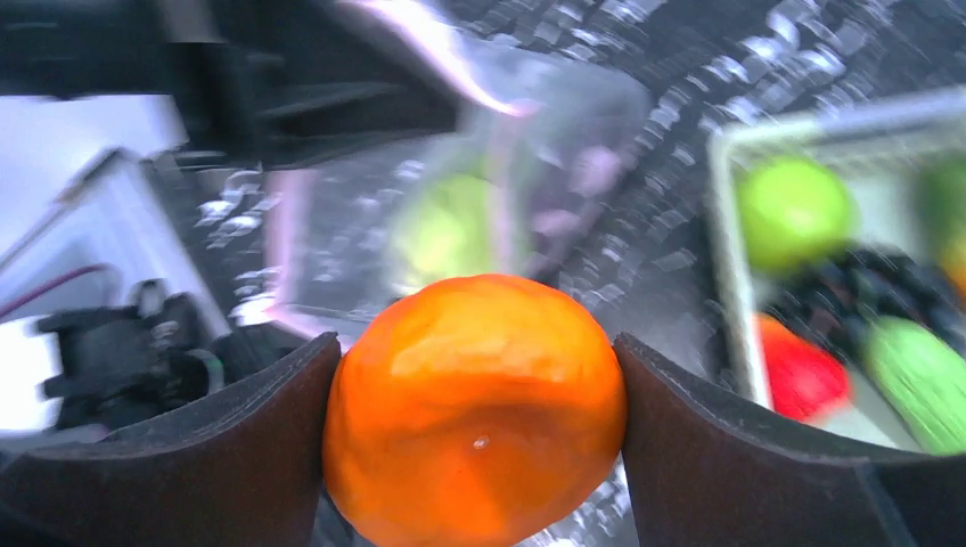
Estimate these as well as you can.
(1) After going 6 cm forward, am I still short of the green apple located at (796, 202)?
Solution: Yes
(2) What left-right shift would put the TCP in line with the cucumber located at (914, 365)?
Solution: 24.8 cm to the right
(3) Give the horizontal offset in the image from the fingertips to the green apple located at (796, 202).
Solution: 20.2 cm to the right
(4) What is the distance that the fingertips are from the orange located at (477, 416)?
Solution: ~4.9 cm
(5) Would the gripper still be short of the cucumber located at (914, 365) after advancing 4 cm in the direction it points?
Solution: Yes
